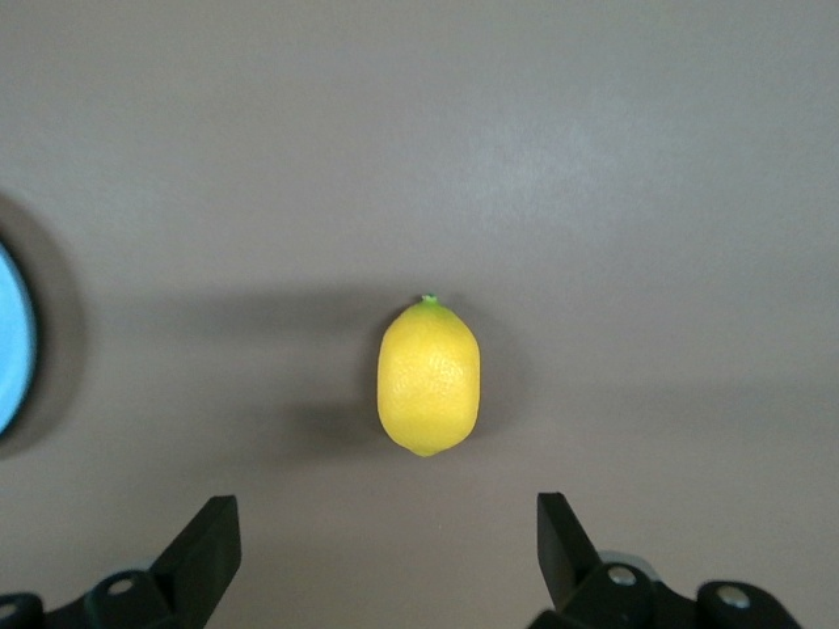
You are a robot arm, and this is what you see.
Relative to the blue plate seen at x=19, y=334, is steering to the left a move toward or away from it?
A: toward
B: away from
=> A
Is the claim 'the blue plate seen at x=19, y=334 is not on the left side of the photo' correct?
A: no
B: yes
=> A
